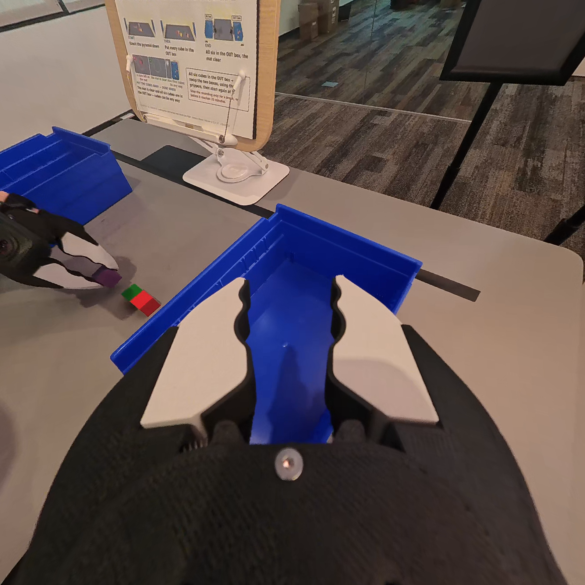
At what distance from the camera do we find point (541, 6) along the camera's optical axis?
45.3cm

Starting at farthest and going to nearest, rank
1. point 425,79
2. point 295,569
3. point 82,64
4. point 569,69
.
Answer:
1. point 425,79
2. point 82,64
3. point 569,69
4. point 295,569

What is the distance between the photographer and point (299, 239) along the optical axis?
37.9cm

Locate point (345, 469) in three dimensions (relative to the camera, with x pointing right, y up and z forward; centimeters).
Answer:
(1.1, -3.5, 4.9)

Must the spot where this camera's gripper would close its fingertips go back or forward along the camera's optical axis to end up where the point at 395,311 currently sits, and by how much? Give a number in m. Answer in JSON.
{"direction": "forward", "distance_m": 0.107}

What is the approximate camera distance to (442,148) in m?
1.867

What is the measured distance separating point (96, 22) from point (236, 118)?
3223 mm

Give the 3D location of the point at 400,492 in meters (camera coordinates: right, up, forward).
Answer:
(0.020, -0.038, 0.046)

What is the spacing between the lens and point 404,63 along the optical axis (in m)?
2.954

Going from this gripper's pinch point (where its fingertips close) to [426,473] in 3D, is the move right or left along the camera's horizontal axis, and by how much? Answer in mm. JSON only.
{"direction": "right", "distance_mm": 28}

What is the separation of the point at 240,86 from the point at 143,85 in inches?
8.86

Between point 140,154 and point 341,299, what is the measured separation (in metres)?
0.809

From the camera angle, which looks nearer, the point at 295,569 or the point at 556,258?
the point at 295,569

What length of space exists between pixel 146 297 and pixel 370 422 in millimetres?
398

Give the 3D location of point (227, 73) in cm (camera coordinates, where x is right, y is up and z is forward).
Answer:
(-9.6, 32.1, 36.1)

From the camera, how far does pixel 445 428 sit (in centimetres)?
6.0

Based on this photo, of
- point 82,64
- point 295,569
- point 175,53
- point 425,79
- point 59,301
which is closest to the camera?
point 295,569

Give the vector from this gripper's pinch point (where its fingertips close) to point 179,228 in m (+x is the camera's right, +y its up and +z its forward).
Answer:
(-0.228, 0.125, 0.354)

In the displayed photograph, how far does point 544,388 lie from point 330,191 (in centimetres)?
46.2

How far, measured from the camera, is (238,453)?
2.04 inches

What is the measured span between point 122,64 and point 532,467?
2.761 feet

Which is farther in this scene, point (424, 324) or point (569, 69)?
point (569, 69)

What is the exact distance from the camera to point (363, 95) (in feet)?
8.278

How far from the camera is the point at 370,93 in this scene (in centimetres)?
254.0

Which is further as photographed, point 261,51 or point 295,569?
point 261,51

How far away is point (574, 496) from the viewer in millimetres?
240

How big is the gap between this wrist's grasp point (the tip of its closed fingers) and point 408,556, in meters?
0.118
